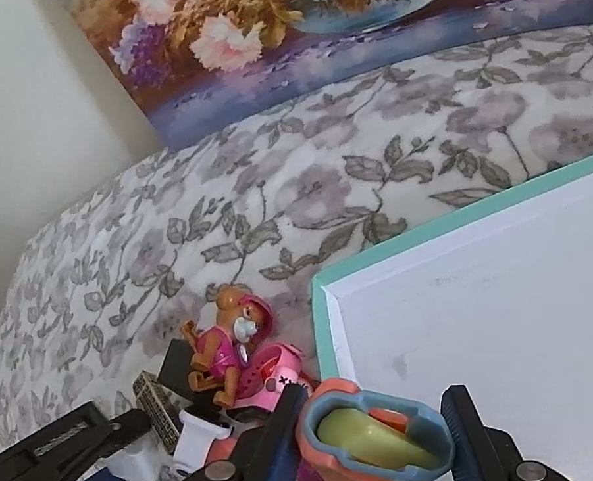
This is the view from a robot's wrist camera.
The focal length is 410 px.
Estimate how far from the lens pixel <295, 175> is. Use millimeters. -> That's 368 millimeters.
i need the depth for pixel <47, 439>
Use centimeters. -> Close to 15.5 centimeters.
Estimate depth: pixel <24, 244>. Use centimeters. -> It's about 83.0 centimeters away.
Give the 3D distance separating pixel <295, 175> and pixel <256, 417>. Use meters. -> Somewhere around 0.218 meters.
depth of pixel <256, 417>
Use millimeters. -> Roughly 231 millimeters from the viewpoint.
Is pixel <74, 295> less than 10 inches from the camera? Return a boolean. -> False
